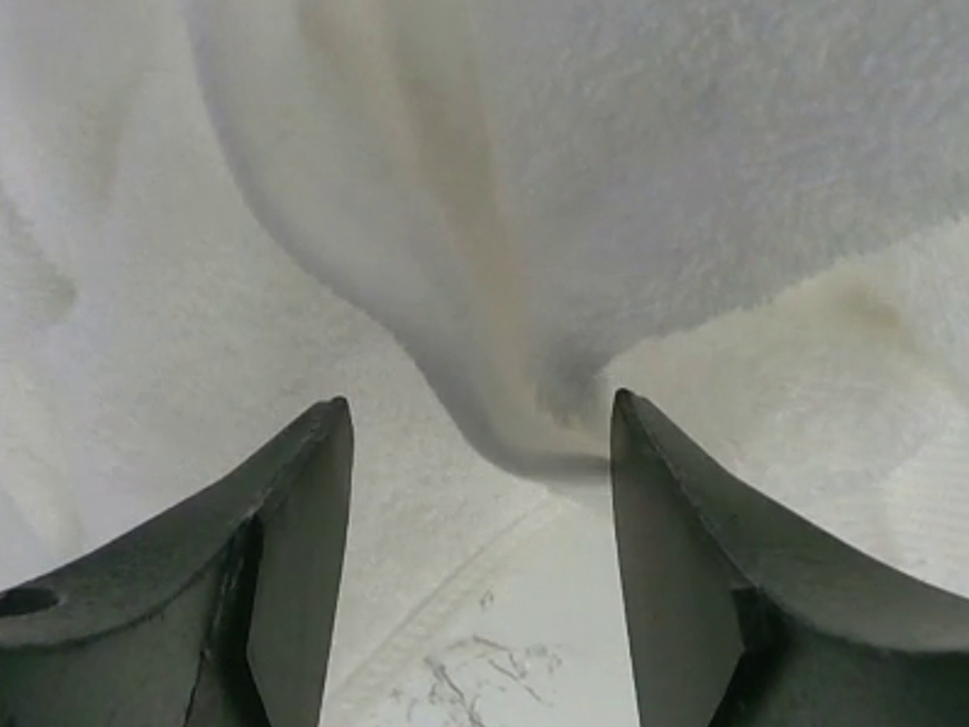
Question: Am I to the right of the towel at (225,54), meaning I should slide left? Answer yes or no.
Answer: Yes.

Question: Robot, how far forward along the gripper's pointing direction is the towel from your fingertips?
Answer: 110 millimeters.

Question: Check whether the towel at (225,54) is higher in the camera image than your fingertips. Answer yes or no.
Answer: Yes.

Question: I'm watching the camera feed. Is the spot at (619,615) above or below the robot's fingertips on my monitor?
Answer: Below.

